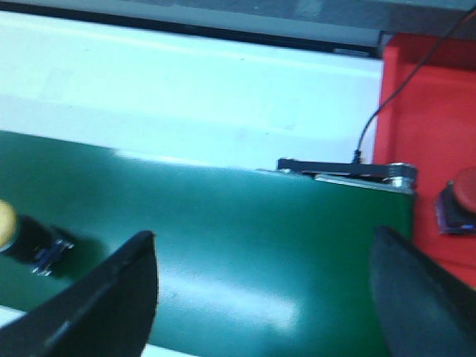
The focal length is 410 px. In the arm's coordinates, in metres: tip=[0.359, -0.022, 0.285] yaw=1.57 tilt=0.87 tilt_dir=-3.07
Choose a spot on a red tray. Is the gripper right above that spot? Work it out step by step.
Red tray: pixel (460, 116)
Where the gripper would land: (297, 329)
Error right in the picture ≈ 0.174 m
Error up in the picture ≈ 0.201 m
Picture right, in the arm's axes = (cos(yaw), sin(yaw)) = (cos(1.57), sin(1.57)) = (0.001, 1.000)
Picture up, in the arm's axes = (-sin(yaw), cos(yaw)) = (-1.000, 0.001)
Move = error right × picture right + error up × picture up = 0.174 × (0.001, 1.000) + 0.201 × (-1.000, 0.001) = (-0.201, 0.174) m
New position = tip + move = (0.359, -0.022) + (-0.201, 0.174) = (0.158, 0.152) m
Length of the move = √((-0.201)² + 0.174²) = 0.266 m
Lined up (within 0.02 m)? 0.266 ≥ 0.02, so no
